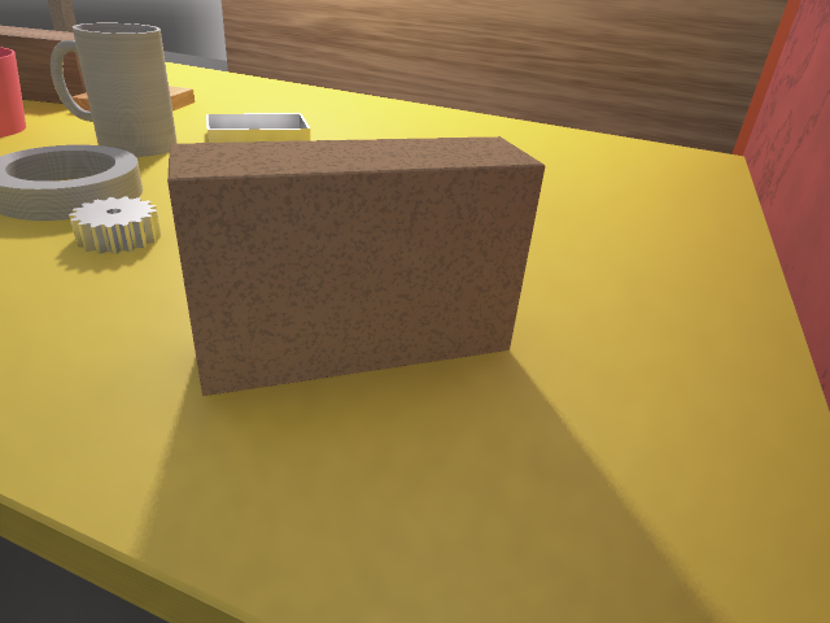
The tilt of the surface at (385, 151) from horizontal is 0°.
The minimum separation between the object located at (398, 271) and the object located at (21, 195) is 8 inches.
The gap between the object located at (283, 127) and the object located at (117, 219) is 7 inches.
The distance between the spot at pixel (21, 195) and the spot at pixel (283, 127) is 12 inches.
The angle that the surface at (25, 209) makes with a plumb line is 0°.
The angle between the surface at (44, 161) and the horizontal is 90°.
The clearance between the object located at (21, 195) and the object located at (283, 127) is 4 inches.
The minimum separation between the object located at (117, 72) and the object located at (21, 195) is 2 inches.
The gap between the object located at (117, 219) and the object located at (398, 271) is 5 inches.
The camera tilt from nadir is 58°.
